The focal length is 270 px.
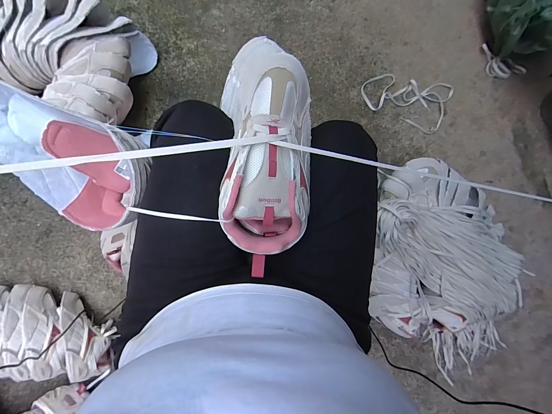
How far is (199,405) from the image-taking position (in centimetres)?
18.4

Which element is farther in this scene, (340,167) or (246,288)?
(340,167)

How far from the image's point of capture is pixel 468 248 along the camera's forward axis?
693mm

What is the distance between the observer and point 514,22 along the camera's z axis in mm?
715

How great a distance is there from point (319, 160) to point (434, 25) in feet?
2.69

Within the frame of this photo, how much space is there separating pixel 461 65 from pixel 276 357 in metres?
1.02

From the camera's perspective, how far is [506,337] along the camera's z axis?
90.2 cm

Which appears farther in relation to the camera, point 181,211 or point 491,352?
point 491,352

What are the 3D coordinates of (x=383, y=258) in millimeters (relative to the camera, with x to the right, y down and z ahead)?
(277, 133, 694)

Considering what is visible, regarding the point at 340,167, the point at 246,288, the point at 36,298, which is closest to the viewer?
the point at 246,288

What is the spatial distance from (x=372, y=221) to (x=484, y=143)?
0.72 metres

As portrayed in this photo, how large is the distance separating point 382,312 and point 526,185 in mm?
694

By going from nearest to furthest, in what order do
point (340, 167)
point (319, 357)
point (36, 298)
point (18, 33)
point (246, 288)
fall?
point (319, 357) < point (246, 288) < point (340, 167) < point (18, 33) < point (36, 298)

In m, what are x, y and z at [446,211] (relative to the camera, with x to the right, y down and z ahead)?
(0.431, 0.013, 0.682)

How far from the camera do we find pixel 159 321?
316 millimetres

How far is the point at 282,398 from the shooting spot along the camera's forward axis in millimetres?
194

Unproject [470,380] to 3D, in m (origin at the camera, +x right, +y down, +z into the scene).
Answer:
(0.645, 0.576, 0.893)

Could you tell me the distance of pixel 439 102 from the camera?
83.6 cm

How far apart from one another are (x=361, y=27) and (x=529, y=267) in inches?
38.43

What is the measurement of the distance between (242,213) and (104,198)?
0.26m

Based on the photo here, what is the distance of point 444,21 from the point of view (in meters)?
0.85

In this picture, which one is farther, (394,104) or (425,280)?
(394,104)

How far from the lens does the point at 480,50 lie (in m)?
0.85
